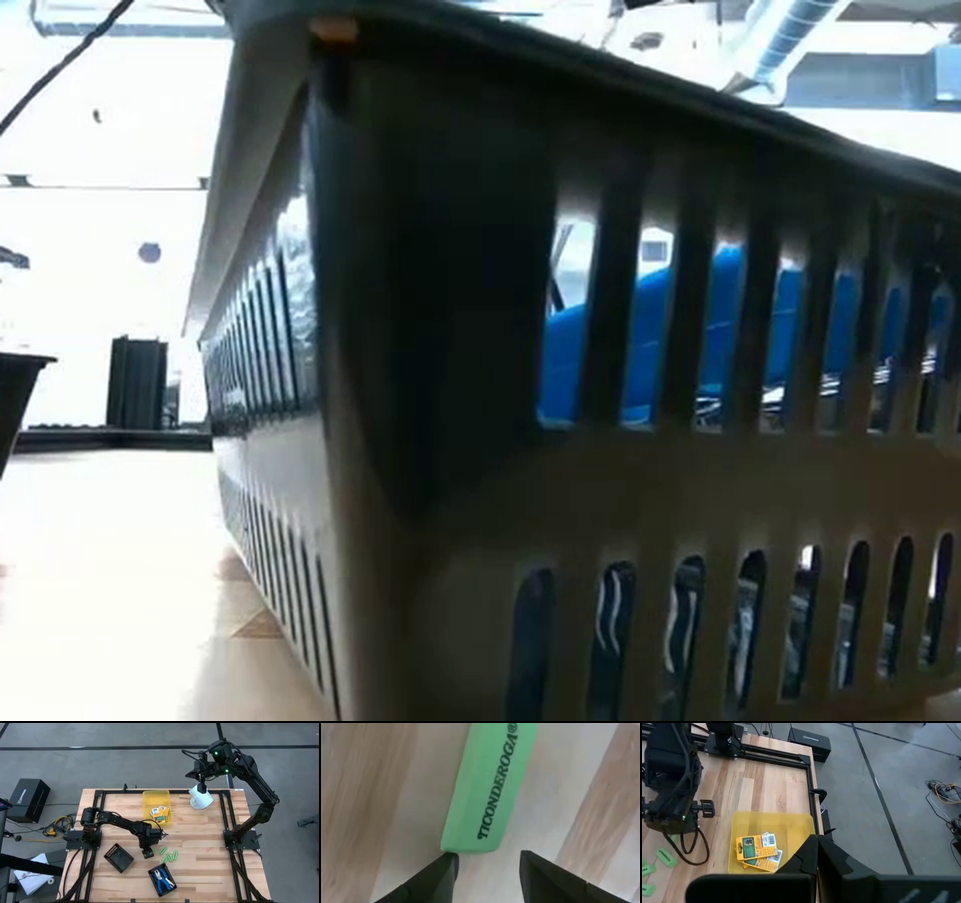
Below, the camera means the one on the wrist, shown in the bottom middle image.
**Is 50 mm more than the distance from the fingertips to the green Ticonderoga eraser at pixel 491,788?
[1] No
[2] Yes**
[2] Yes

